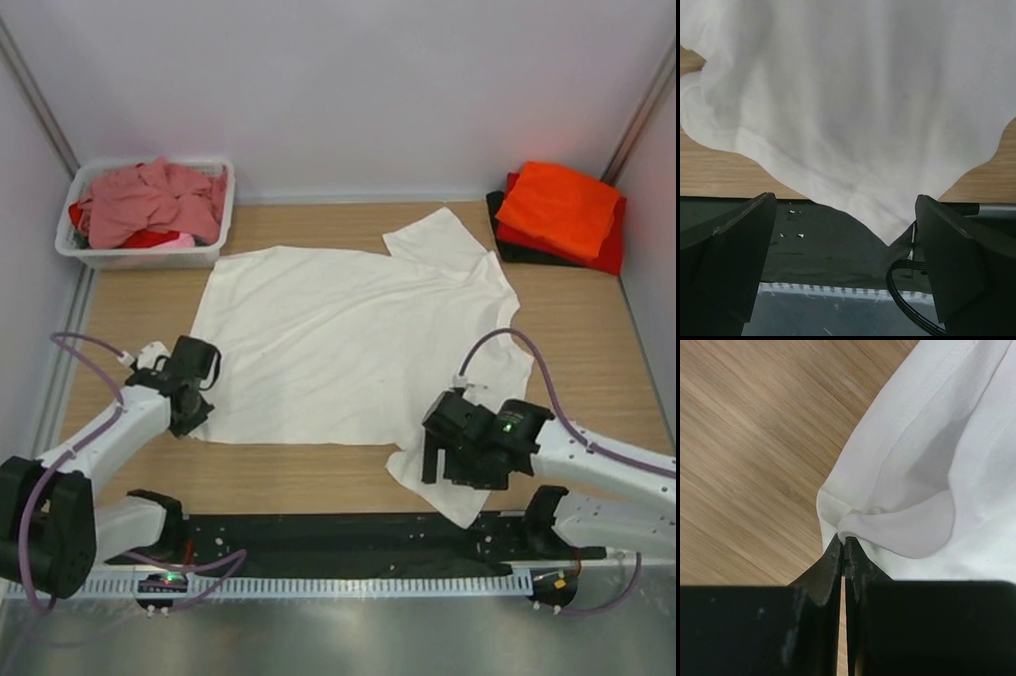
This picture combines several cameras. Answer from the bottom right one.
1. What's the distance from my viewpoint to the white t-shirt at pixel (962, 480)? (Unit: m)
0.152
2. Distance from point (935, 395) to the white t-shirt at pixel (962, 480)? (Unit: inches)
1.9
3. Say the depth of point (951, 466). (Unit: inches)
5.9
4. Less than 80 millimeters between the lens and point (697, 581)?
Nope
